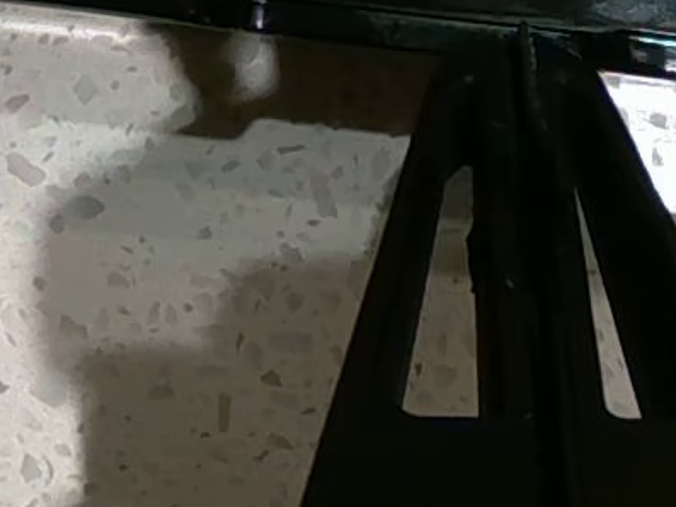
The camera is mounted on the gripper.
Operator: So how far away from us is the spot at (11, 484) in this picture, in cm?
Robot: 18.6 centimetres.
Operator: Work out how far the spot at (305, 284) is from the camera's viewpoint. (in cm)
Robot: Around 17.7 centimetres.
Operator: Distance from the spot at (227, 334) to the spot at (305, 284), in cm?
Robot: Close to 1.5 centimetres.
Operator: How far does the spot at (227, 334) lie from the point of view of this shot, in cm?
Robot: The spot at (227, 334) sits about 17.9 centimetres away.
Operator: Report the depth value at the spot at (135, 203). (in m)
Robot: I'd say 0.179 metres.
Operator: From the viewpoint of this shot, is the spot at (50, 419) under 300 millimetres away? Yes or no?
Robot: yes
